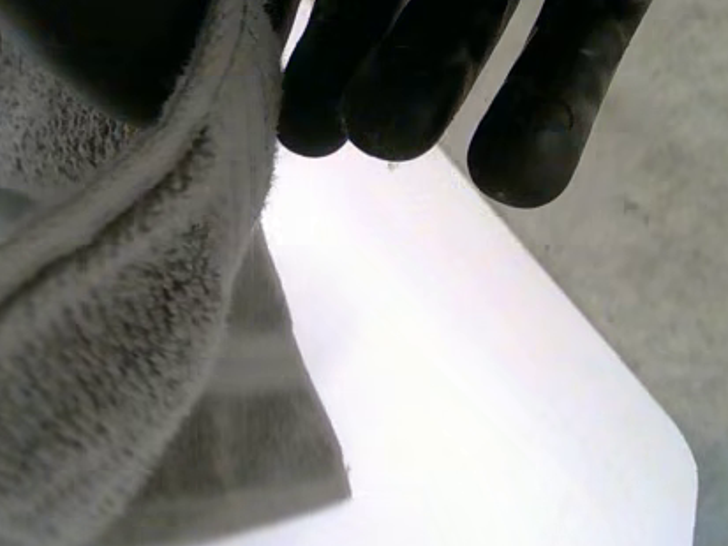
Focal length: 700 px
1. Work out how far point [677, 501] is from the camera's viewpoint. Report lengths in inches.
The depth is 25.8 in.
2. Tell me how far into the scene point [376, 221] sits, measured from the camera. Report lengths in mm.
Point [376, 221] sits about 581 mm away.
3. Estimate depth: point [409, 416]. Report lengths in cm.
46.3 cm, roughly.
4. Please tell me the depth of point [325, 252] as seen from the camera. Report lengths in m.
Roughly 0.505 m.
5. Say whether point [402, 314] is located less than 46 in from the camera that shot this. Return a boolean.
true
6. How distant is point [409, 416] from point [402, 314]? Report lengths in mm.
They're about 87 mm apart.
